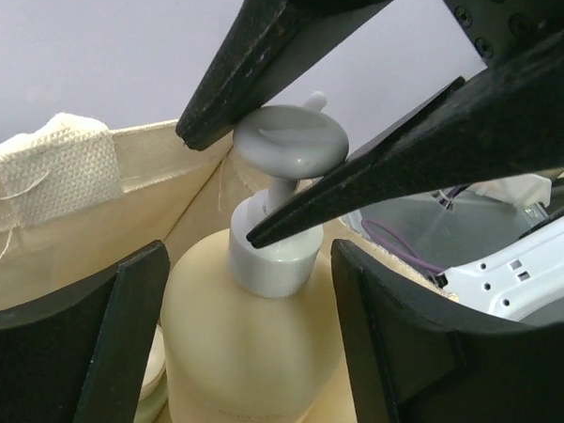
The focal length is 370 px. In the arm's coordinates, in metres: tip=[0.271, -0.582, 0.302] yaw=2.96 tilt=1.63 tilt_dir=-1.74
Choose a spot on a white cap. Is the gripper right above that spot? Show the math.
White cap: pixel (294, 143)
Going straight down, the gripper lands at: (249, 248)
Error right in the image ≈ -0.008 m, ignoring height (the point only appears right of the landing spot because of the viewpoint)
Error up in the image ≈ -0.020 m, ignoring height (the point only appears above the landing spot because of the viewpoint)
Image right, in the arm's axes = (cos(yaw), sin(yaw)) = (cos(2.96), sin(2.96)) = (-0.984, 0.181)
Image up, in the arm's axes = (-sin(yaw), cos(yaw)) = (-0.181, -0.984)
Move = error right × image right + error up × image up = -0.008 × (-0.984, 0.181) + (-0.020) × (-0.181, -0.984) = (0.011, 0.018) m
New position = tip + move = (0.271, -0.582) + (0.011, 0.018) = (0.282, -0.564) m
Length of the move = √(0.011² + 0.018²) = 0.021 m
Lined up (within 0.02 m)? 0.021 ≥ 0.02, so no
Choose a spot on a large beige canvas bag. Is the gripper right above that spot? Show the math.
Large beige canvas bag: pixel (68, 196)
Going straight down, the gripper lands at: (249, 248)
Error right in the image ≈ -0.070 m
Error up in the image ≈ 0.005 m
Image right, in the arm's axes = (cos(yaw), sin(yaw)) = (cos(2.96), sin(2.96)) = (-0.984, 0.181)
Image up, in the arm's axes = (-sin(yaw), cos(yaw)) = (-0.181, -0.984)
Move = error right × image right + error up × image up = -0.070 × (-0.984, 0.181) + 0.005 × (-0.181, -0.984) = (0.068, -0.018) m
New position = tip + move = (0.271, -0.582) + (0.068, -0.018) = (0.339, -0.600) m
Length of the move = √(0.068² + (-0.018)²) = 0.070 m
Lined up (within 0.02 m)? 0.070 ≥ 0.02, so no
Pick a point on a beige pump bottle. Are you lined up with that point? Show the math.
Beige pump bottle: pixel (250, 320)
Going straight down, the gripper lands at: (249, 248)
Error right in the image ≈ 0.001 m
Error up in the image ≈ -0.031 m
Image right, in the arm's axes = (cos(yaw), sin(yaw)) = (cos(2.96), sin(2.96)) = (-0.984, 0.181)
Image up, in the arm's axes = (-sin(yaw), cos(yaw)) = (-0.181, -0.984)
Move = error right × image right + error up × image up = 0.001 × (-0.984, 0.181) + (-0.031) × (-0.181, -0.984) = (0.005, 0.031) m
New position = tip + move = (0.271, -0.582) + (0.005, 0.031) = (0.276, -0.551) m
Length of the move = √(0.005² + 0.031²) = 0.031 m
Lined up (within 0.02 m)? 0.031 ≥ 0.02, so no
